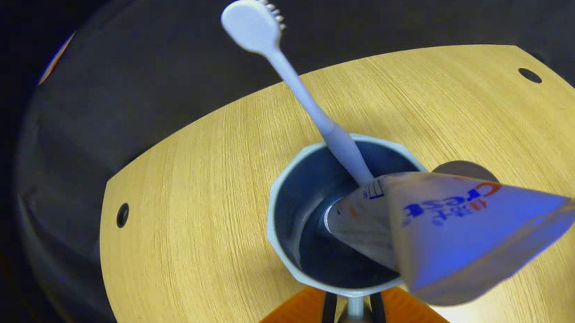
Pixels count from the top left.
depth check: the surface at <210, 265> vs the surface at <201, 201>, which is farther
Answer: surface at <201, 201>
How far into the scene is the surface at <440, 64>, counting from the camera (millimetres)?
Answer: 307
farther from camera: the surface at <237, 107> or the surface at <219, 177>?
Answer: surface at <237, 107>
Along the viewing direction, how far away is the surface at <496, 134> (millimetres)?
Answer: 218
What depth would a depth sensor at the camera report for the surface at <387, 117> (millimetres)?
Answer: 295
